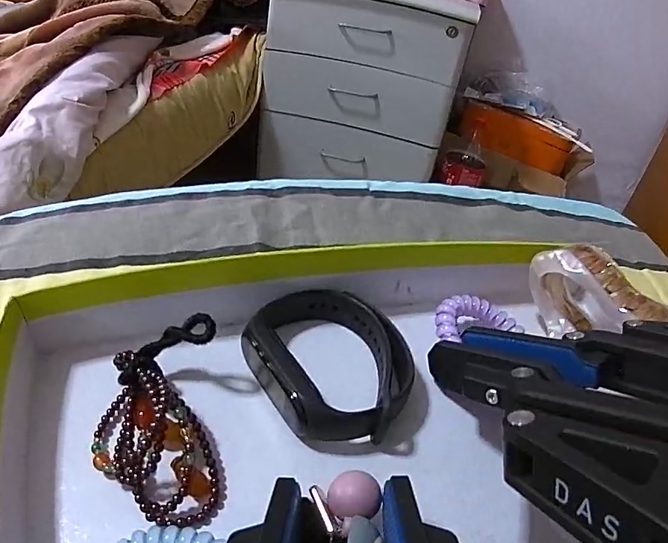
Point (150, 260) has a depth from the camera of 206 millimetres.
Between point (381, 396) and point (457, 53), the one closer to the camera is point (381, 396).
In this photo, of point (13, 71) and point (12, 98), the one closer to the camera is point (12, 98).
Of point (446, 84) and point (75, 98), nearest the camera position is point (75, 98).
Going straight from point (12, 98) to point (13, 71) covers 174 millimetres.
